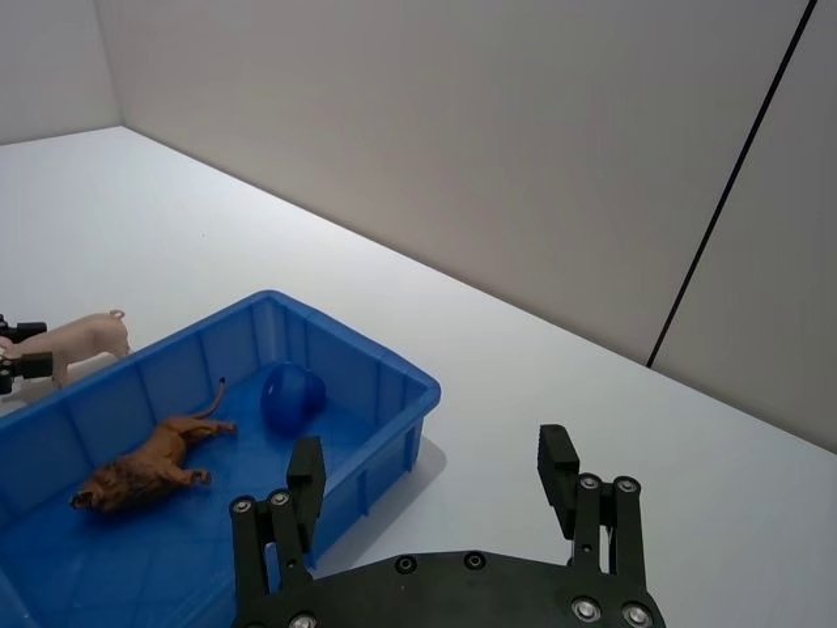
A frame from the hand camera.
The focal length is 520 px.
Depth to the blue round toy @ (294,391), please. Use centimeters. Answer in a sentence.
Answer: Measured from the camera, the blue round toy @ (294,391) is 37.8 centimetres away.
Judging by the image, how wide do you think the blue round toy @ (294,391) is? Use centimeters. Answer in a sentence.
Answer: Edge to edge, the blue round toy @ (294,391) spans 4.5 centimetres.
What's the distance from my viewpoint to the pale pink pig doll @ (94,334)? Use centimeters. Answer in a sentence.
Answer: The camera sees the pale pink pig doll @ (94,334) at a depth of 39.4 centimetres.
